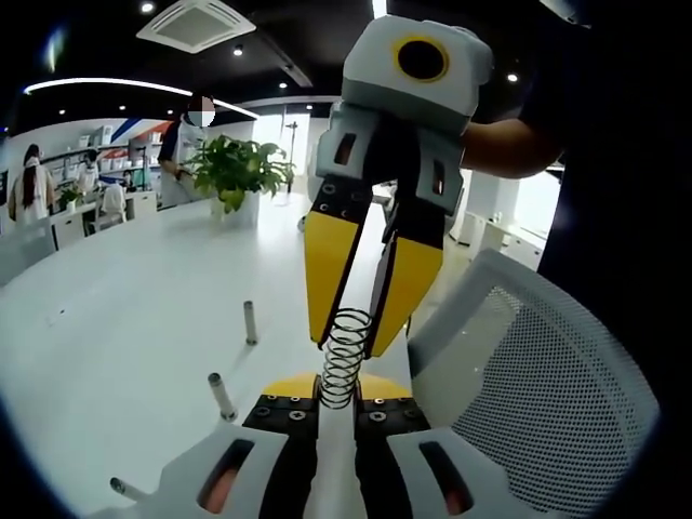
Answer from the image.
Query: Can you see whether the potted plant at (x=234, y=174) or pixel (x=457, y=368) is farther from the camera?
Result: The potted plant at (x=234, y=174) is further away.
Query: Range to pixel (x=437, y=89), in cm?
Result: 8.5cm or so.
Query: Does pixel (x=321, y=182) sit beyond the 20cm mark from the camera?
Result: No
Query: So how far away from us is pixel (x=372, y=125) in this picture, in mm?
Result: Estimated at 107mm.
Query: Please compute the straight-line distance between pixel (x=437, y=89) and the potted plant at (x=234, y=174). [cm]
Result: 70.5cm or so.
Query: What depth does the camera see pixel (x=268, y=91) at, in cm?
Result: The depth is 371.8cm.
